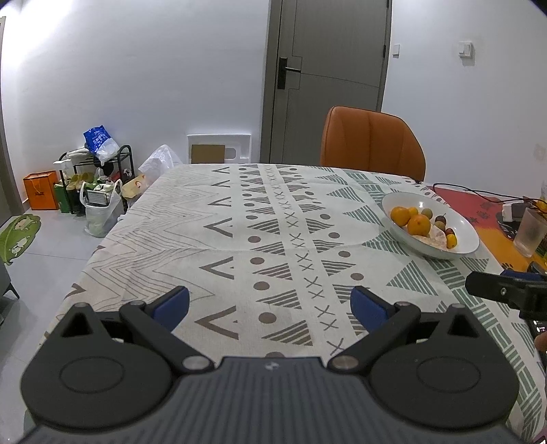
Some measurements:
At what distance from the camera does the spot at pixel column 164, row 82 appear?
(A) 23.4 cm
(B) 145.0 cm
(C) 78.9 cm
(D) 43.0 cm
(B) 145.0 cm
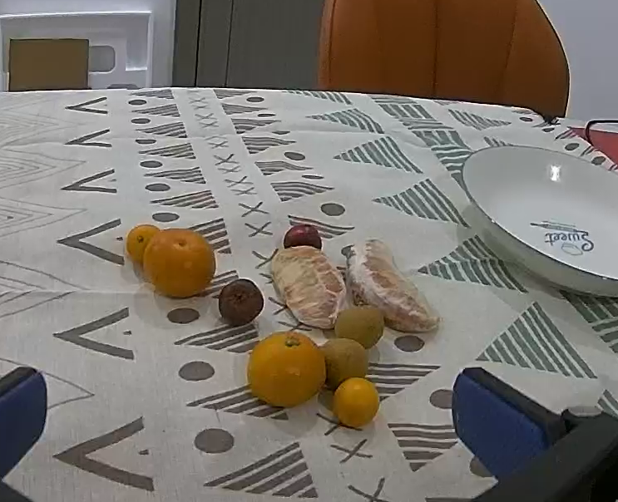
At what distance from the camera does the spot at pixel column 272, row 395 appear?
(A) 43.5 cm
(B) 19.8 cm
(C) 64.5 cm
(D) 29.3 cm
(D) 29.3 cm
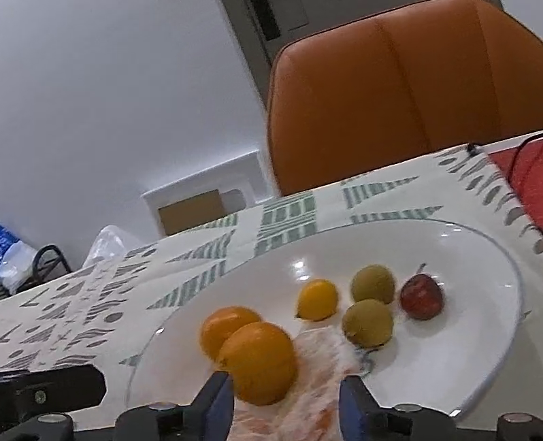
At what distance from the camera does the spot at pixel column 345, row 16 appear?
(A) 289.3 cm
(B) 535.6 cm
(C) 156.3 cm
(C) 156.3 cm
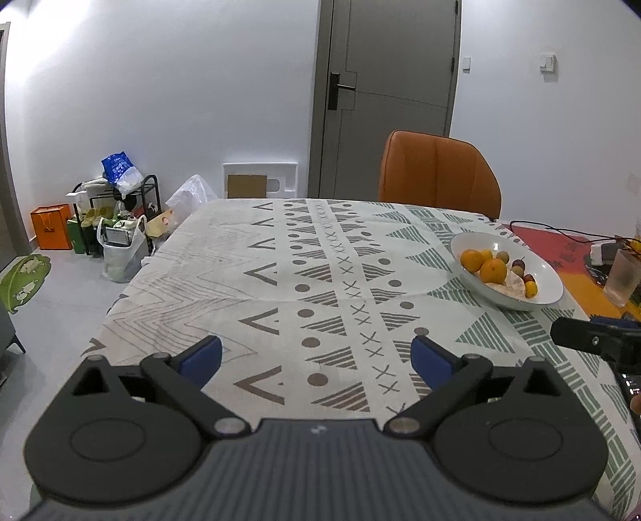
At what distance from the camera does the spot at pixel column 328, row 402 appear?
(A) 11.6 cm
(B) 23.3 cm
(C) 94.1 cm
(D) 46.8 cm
(B) 23.3 cm
